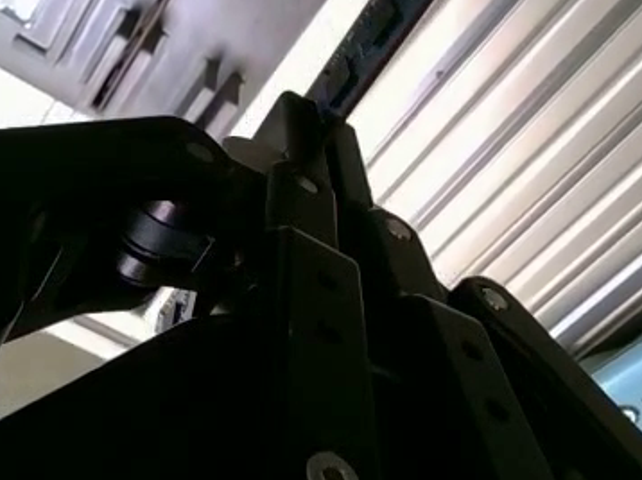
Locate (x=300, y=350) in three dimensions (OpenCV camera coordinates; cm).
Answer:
(-0.2, 1.2, 7.8)

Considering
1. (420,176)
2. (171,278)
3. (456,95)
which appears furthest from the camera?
(420,176)

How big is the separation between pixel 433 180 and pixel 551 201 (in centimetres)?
5.5

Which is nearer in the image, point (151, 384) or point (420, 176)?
point (151, 384)

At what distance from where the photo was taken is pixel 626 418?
103mm

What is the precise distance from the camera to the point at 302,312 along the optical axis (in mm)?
83

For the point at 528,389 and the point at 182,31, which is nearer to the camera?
the point at 528,389

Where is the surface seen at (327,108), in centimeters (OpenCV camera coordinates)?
(0.1, -2.9, 15.4)

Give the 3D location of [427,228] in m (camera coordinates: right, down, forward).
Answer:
(0.048, -0.006, 0.326)

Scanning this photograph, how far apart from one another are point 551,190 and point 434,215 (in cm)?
5.2

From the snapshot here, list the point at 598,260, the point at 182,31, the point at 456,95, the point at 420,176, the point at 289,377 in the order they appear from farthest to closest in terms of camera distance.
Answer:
the point at 598,260 > the point at 420,176 > the point at 456,95 > the point at 182,31 > the point at 289,377

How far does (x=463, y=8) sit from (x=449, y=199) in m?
0.09

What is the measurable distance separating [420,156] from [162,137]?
209 mm

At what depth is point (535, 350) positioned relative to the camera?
0.11 metres

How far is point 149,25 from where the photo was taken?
24.5cm

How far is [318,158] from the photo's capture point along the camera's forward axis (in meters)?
0.13

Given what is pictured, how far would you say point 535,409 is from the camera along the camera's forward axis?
105 mm

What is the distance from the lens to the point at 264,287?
9.1 centimetres

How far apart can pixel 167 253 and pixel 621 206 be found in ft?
0.89

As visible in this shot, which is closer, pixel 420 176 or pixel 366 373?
pixel 366 373

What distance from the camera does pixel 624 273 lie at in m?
0.35

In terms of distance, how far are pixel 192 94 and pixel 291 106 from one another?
0.13 metres

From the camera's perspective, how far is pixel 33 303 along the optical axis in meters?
0.09
